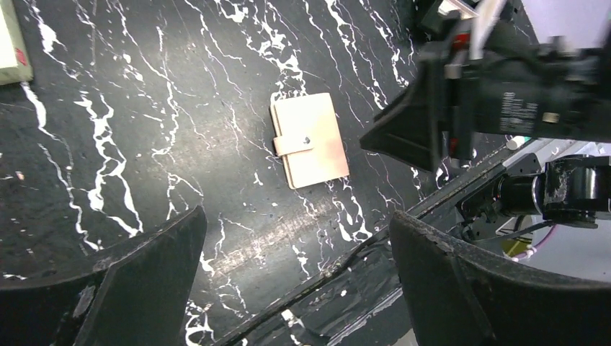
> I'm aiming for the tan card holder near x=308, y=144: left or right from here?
right
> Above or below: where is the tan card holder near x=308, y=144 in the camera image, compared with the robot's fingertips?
above
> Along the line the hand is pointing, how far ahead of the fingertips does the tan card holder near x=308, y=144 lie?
18.0 centimeters
